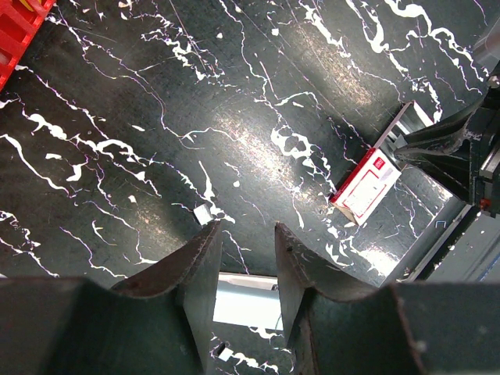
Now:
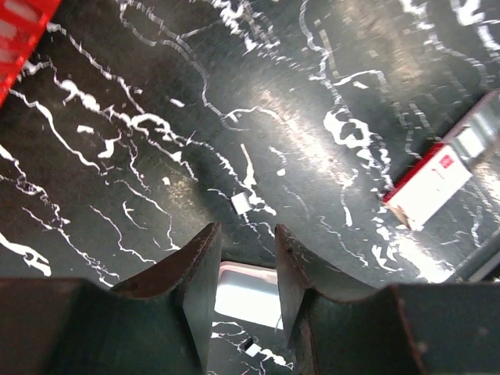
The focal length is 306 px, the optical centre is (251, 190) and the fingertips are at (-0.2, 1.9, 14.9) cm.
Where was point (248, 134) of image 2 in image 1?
[204, 152]
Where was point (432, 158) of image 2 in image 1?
[367, 161]
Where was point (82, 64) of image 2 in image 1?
[49, 98]
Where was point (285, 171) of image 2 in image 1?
[240, 182]
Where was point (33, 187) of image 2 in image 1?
[3, 214]
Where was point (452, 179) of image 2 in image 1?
[386, 178]
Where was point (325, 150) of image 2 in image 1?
[274, 161]
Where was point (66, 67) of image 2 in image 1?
[34, 102]
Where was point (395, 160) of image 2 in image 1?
[335, 166]
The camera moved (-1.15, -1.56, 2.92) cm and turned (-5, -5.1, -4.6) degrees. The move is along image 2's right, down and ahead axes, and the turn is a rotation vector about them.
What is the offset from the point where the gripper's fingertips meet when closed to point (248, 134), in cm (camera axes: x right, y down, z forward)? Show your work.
Match in image 1: (204, 152)
Lens distortion: small
Corrected for the turn = (204, 152) rotated by (5, 5.1, 4.6) degrees = (235, 122)
Disparity in x = 235 - 248 = -13 px
Pixels from centre = 235 - 251 = -16 px
Depth = (focal length * move right - pixels from centre * move ahead) / disparity = (306 * (-1.15) - (-16) * 2.92) / (-13) = (-351.9 - (-46.72)) / (-13) = -305.18 / (-13) = 23.5 cm
Right of the camera = (x - centre x) * depth / focal length = (248 - 251) * 23.5 / 306 = -0.2 cm
Down from the camera = (y - centre y) * depth / focal length = (134 - 190) * 23.5 / 306 = -4.3 cm
From the fingertips = (right, down, depth) - fingertips = (-0.2, -4.3, 23.5) - (-0.2, 1.9, 14.9) = (0.0, -6.2, 8.6) cm
Between the fingers? no
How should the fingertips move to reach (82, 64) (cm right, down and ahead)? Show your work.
Match in image 1: (49, 98)
Lens distortion: small
Corrected for the turn = (49, 98) rotated by (5, 5.1, 4.6) degrees = (89, 59)
Disparity in x = 89 - 82 = 7 px, too small to triangulate
Depth by eye ~ 20.8 cm
Right of the camera ~ -11.6 cm
Down from the camera ~ -8.7 cm
From the fingertips = (right, down, depth) - fingertips = (-11.6, -8.7, 20.8) - (-0.2, 1.9, 14.9) = (-11.4, -10.6, 5.9) cm
Between the fingers? no
